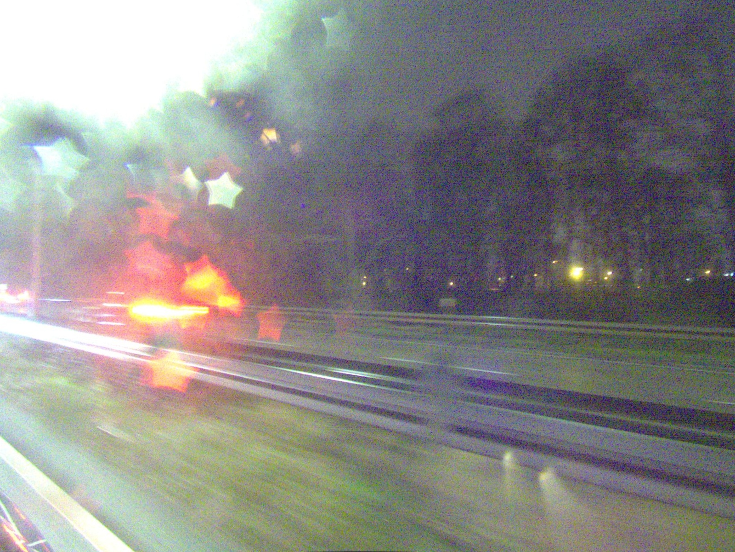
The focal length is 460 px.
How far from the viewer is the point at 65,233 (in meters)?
65.5

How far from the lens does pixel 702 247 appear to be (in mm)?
24963

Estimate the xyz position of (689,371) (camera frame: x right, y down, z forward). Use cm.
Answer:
(645, 185, 925)

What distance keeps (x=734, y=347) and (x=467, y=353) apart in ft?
24.0

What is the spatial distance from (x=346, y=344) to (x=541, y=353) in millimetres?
5173

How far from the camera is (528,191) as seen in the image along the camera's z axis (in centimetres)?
4587

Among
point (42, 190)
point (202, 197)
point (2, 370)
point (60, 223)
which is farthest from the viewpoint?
point (60, 223)

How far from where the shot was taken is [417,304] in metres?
23.3

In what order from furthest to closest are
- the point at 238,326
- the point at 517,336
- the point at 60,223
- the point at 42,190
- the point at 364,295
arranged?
the point at 60,223, the point at 364,295, the point at 517,336, the point at 238,326, the point at 42,190

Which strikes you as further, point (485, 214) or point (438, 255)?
point (438, 255)

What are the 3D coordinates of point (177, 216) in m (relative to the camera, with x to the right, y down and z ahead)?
(-22.87, -6.91, 54.97)

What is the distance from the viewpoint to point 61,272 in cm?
5174

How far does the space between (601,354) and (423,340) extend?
4.93 meters

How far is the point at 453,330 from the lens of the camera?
17340mm

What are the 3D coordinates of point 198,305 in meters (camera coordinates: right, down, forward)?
(-4.24, 0.72, 11.51)

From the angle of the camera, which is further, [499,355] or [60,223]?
[60,223]

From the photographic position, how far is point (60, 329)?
7.66 metres

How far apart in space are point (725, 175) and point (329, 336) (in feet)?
81.7

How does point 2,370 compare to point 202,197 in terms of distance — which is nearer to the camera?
point 2,370

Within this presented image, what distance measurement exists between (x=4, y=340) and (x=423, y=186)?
26958mm

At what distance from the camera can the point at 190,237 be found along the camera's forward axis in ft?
182

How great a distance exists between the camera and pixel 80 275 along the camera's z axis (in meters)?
52.6

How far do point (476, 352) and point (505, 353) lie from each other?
71cm
